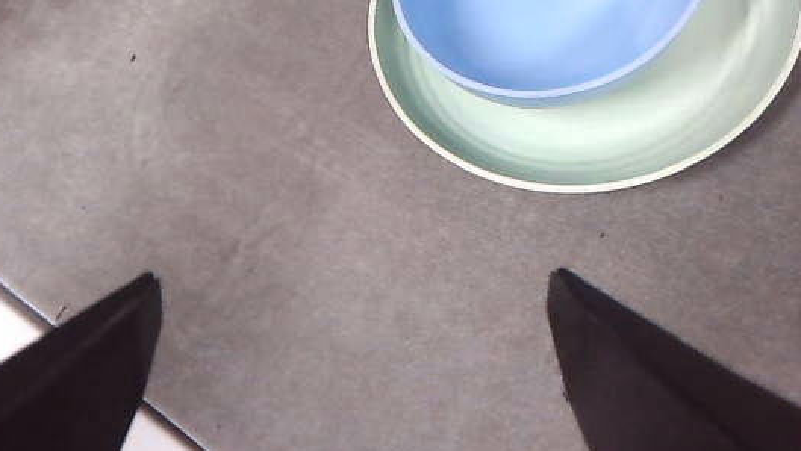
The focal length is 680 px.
Q1. How far to the left or right of where the gripper is pointing is the green plate seen at (686, 105)?
A: right by 15.2 centimeters B: left by 15.2 centimeters
A1. A

Q2. Forward distance along the gripper's pointing direction, fingertips to the green plate seen at (686, 105)?
A: 19.3 centimeters B: 52.1 centimeters C: 31.7 centimeters D: 85.7 centimeters
A2. A

